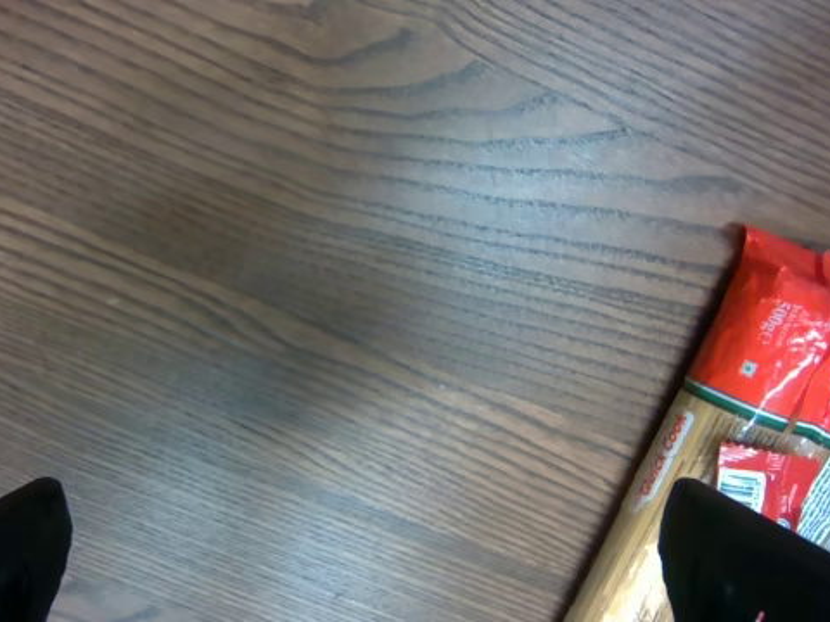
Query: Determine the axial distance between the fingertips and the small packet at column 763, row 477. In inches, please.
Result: roughly 3.7 in
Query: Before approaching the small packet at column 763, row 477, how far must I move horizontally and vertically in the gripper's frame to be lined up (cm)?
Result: right: 15.7 cm and down: 7.9 cm
